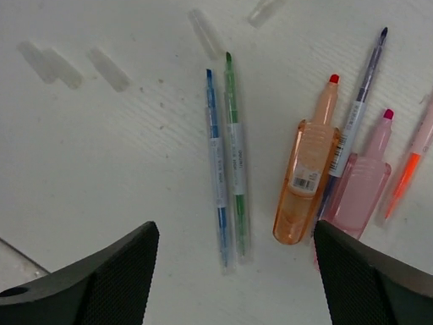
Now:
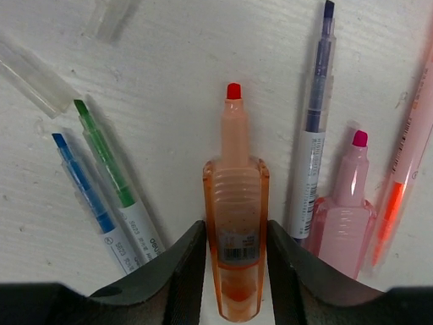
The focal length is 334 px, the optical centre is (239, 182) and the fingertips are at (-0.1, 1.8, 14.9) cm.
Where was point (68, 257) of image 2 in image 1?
[181, 153]
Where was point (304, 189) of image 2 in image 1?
[344, 140]
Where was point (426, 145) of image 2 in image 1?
out of view
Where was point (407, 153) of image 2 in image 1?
[422, 134]
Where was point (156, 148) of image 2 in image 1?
[260, 95]
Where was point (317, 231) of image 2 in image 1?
[347, 173]
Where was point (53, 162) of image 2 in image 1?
[199, 88]
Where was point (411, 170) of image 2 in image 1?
[423, 144]
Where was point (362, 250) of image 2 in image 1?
[377, 196]
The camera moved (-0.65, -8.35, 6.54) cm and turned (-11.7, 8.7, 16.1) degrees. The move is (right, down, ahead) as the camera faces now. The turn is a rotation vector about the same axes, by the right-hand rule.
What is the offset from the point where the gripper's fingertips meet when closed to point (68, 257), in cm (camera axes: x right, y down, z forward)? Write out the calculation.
Match in image 1: (181, 153)
Lens distortion: small
Without the rotation = (181, 153) rotated by (11.7, -8.7, -16.1) degrees = (108, 107)
Disparity in y = 107 - 257 = -150 px
Pixels from centre = 107 - 182 = -75 px
Depth = (focal length * move down - pixels from centre * move ahead) / disparity = (334 * (-8.35) - (-75) * 6.54) / (-150) = (-2788.9 - (-490.5)) / (-150) = -2298.4 / (-150) = 15.3 cm
Right of the camera = (x - centre x) * depth / focal length = (68 - 239) * 15.3 / 334 = -7.8 cm
Down from the camera = (y - centre y) * depth / focal length = (257 - 182) * 15.3 / 334 = 3.4 cm
From the fingertips = (right, down, depth) - fingertips = (-7.8, 3.4, 15.3) - (-0.1, 1.8, 14.9) = (-7.7, 1.6, 0.4) cm
Would the fingertips close on that exact spot? no
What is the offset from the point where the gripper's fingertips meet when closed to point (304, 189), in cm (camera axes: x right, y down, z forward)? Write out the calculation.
Match in image 1: (344, 140)
Lens distortion: small
Without the rotation = (344, 140) rotated by (11.7, -8.7, -16.1) degrees = (270, 50)
Disparity in y = 50 - 189 = -139 px
Pixels from centre = 50 - 182 = -132 px
Depth = (focal length * move down - pixels from centre * move ahead) / disparity = (334 * (-8.35) - (-132) * 6.54) / (-139) = (-2788.9 - (-863.28)) / (-139) = -1925.62 / (-139) = 13.9 cm
Right of the camera = (x - centre x) * depth / focal length = (304 - 239) * 13.9 / 334 = 2.7 cm
Down from the camera = (y - centre y) * depth / focal length = (189 - 182) * 13.9 / 334 = 0.3 cm
From the fingertips = (right, down, depth) - fingertips = (2.7, 0.3, 13.9) - (-0.1, 1.8, 14.9) = (2.8, -1.5, -1.0) cm
Would the fingertips close on that exact spot? maybe
